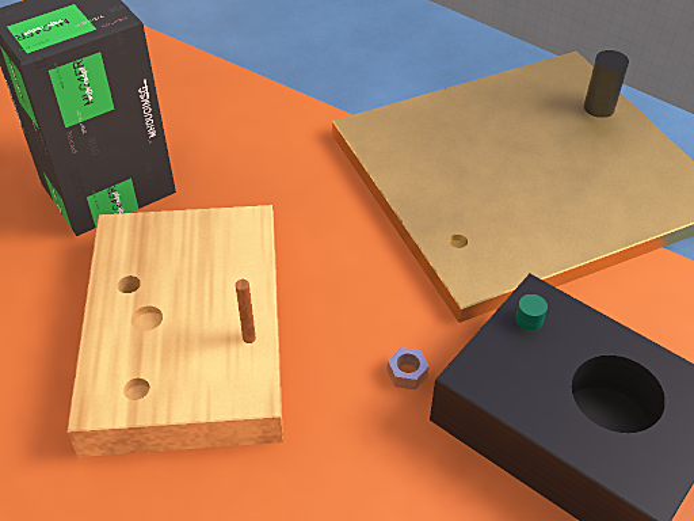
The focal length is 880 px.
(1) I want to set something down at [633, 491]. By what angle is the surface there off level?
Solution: 0 deg
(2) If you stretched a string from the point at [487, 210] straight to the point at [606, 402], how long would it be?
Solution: 10 centimeters
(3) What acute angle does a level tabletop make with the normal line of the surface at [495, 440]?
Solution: 0 deg
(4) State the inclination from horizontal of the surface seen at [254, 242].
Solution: 0 deg
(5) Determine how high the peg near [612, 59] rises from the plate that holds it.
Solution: 3 centimeters
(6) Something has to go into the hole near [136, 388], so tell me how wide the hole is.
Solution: 1 centimeter
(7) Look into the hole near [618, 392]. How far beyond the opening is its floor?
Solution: 2 centimeters
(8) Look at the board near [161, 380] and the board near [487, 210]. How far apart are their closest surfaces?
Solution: 5 centimeters
